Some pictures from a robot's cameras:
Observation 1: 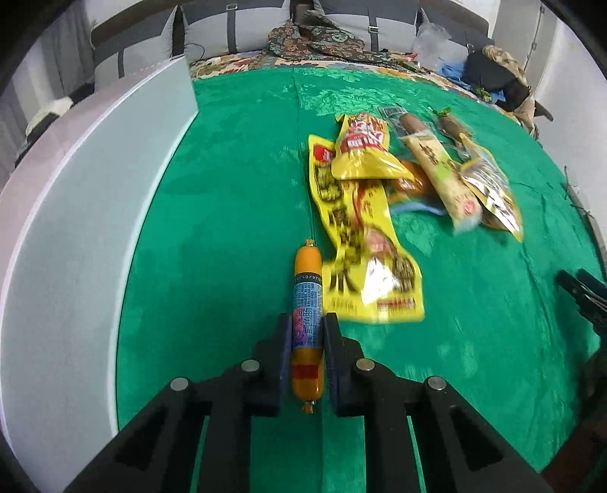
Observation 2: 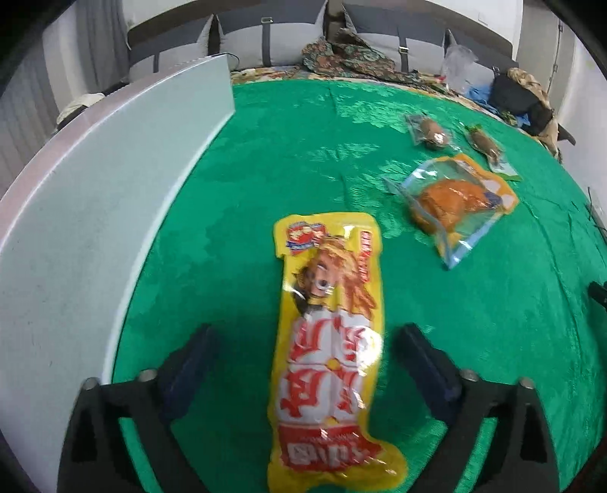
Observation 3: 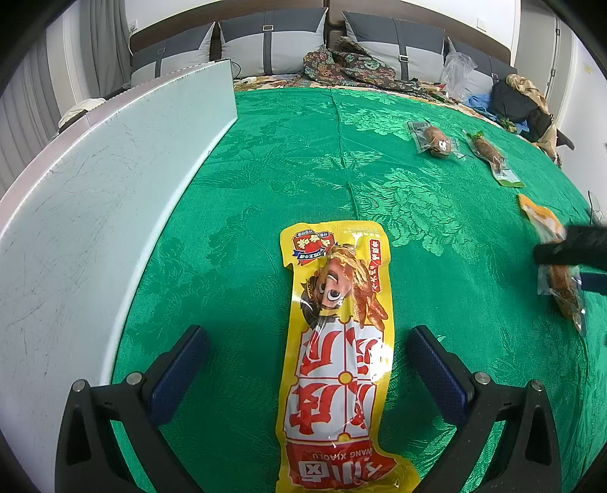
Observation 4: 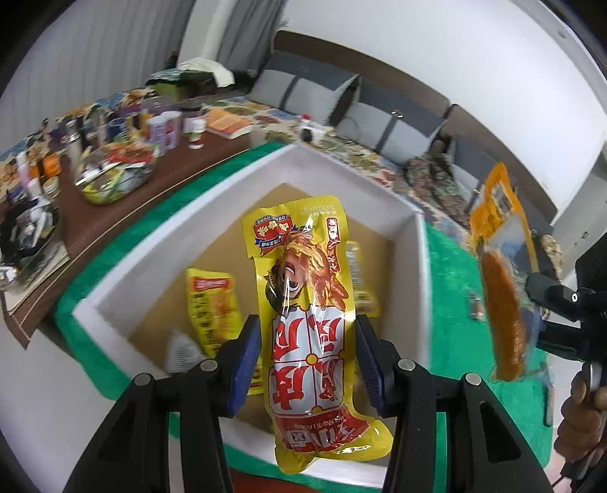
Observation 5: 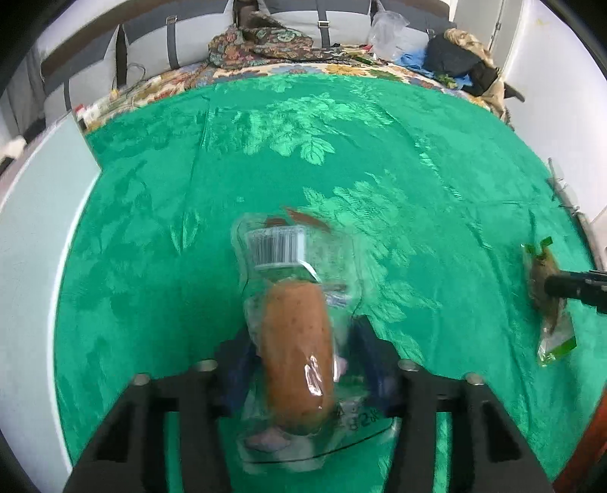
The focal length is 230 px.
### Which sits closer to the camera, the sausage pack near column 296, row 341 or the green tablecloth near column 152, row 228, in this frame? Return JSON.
{"answer": "sausage pack"}

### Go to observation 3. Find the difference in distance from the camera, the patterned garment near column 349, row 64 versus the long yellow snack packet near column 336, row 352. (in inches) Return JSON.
{"answer_in": 27.2}

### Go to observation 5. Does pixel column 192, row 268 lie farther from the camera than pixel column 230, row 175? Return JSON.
{"answer": false}

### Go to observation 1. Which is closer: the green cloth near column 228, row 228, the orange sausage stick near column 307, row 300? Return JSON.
{"answer": "orange sausage stick"}

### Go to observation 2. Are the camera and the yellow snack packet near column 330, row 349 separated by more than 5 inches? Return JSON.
{"answer": false}

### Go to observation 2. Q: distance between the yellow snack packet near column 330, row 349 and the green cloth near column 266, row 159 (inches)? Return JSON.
{"answer_in": 6.9}

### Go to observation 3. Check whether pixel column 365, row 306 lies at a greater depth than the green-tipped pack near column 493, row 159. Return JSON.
{"answer": false}

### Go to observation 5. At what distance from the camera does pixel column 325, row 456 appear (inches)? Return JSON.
{"answer_in": 3.4}

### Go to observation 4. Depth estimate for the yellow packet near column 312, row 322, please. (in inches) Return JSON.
{"answer_in": 4.1}

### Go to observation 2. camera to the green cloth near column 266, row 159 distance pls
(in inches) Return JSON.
{"answer_in": 7.9}

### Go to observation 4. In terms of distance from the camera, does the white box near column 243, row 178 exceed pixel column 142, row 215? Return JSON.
{"answer": false}

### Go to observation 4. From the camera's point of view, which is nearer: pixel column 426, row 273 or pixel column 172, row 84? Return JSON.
{"answer": "pixel column 426, row 273"}

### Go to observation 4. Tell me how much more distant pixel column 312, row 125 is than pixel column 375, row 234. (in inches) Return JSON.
{"answer_in": 19.3}

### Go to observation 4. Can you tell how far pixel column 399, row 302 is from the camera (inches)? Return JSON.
{"answer_in": 13.4}

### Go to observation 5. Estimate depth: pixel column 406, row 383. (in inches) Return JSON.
{"answer_in": 2.7}

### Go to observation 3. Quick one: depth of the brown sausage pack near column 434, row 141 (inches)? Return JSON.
{"answer_in": 8.5}

